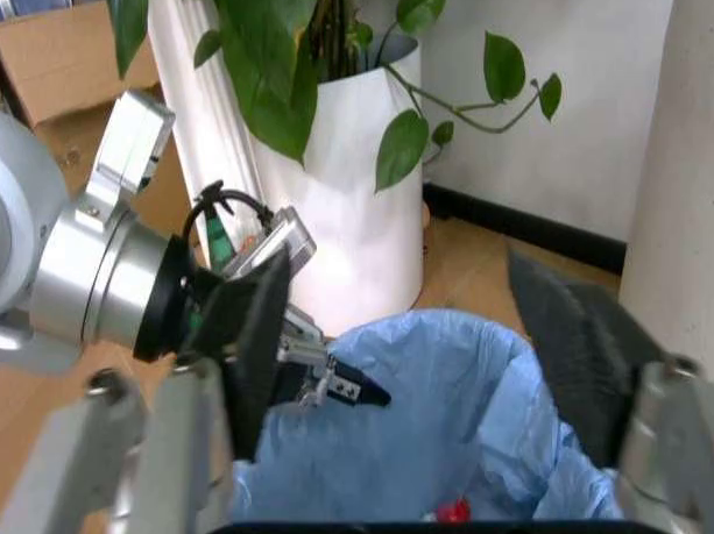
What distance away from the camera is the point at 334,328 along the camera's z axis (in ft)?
2.622

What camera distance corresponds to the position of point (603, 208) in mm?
786

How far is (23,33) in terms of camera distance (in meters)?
0.775

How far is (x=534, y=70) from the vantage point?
0.802 m

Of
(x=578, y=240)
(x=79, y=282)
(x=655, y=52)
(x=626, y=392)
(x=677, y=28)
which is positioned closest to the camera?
(x=626, y=392)

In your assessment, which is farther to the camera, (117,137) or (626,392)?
(117,137)

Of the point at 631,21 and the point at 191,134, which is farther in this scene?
the point at 191,134

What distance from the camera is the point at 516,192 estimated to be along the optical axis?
36.31 inches

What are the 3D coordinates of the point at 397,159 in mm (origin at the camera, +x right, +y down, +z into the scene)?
(55, -107, 499)

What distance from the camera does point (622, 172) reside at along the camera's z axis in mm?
738

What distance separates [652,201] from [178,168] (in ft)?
3.569

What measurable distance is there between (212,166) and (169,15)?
0.262 m

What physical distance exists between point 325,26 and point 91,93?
0.621 meters

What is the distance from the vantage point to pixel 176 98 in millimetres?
872

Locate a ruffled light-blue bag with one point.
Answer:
(457, 384)

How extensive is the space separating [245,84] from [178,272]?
1.076 feet

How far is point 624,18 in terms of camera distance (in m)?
0.659

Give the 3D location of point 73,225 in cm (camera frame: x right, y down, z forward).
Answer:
(-17.5, -1.9, 23.1)
